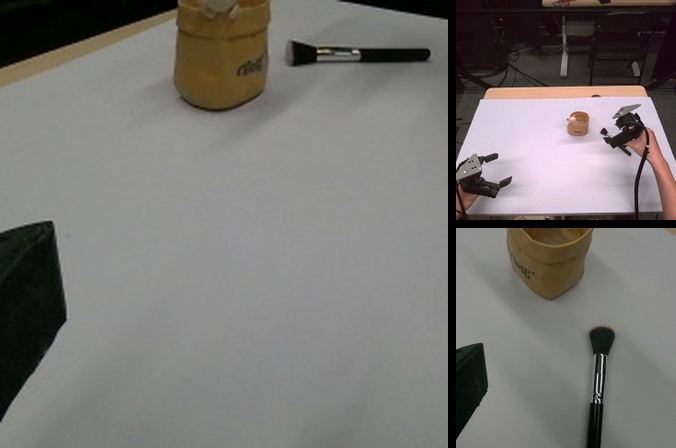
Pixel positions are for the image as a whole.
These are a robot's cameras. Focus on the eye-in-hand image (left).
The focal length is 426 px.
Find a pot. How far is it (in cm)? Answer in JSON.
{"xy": [222, 59], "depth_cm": 33.4}
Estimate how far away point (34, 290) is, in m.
0.082
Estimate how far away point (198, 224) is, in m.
0.258
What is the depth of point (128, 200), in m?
0.275
